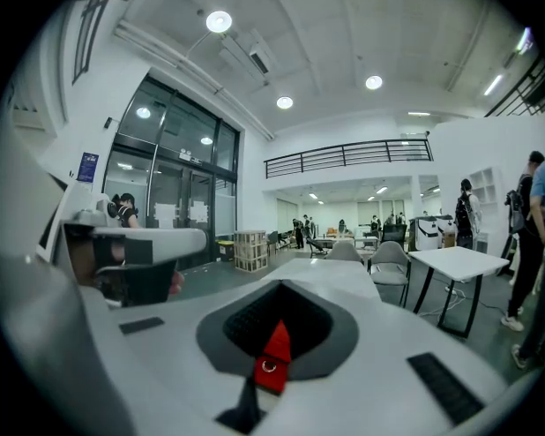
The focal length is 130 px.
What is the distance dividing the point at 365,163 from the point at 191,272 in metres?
5.69

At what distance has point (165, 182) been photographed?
2490mm

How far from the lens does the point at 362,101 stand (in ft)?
10.38

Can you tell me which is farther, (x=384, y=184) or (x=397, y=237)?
(x=384, y=184)

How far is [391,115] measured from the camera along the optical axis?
9.900ft

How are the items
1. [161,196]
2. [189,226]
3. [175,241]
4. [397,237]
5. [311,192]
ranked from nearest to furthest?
[175,241]
[397,237]
[161,196]
[189,226]
[311,192]

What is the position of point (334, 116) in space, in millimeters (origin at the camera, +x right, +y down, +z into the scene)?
(2349, -3949, 4056)

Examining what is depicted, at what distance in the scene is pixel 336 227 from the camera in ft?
20.58

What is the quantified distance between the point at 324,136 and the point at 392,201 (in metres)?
4.75

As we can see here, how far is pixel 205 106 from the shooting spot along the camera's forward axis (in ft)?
10.13

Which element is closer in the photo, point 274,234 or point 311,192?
point 274,234

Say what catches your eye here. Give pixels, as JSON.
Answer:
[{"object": "backpack", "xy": [517, 210]}]

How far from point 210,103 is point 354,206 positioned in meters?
7.14

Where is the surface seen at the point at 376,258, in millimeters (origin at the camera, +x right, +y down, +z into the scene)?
(1273, 509, 1351)

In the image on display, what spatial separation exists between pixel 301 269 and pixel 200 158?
3866 mm

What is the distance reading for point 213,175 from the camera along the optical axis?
3.60 meters

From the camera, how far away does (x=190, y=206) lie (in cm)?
304.6

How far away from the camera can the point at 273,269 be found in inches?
118.94
